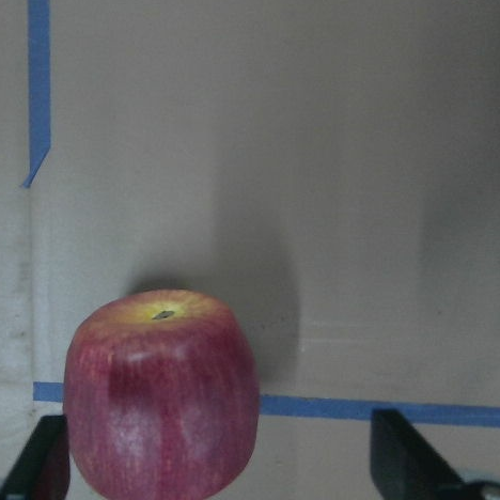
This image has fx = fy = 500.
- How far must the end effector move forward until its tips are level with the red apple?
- 8 mm
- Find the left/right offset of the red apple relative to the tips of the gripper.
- 18 mm left
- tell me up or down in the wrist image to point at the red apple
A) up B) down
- A) up
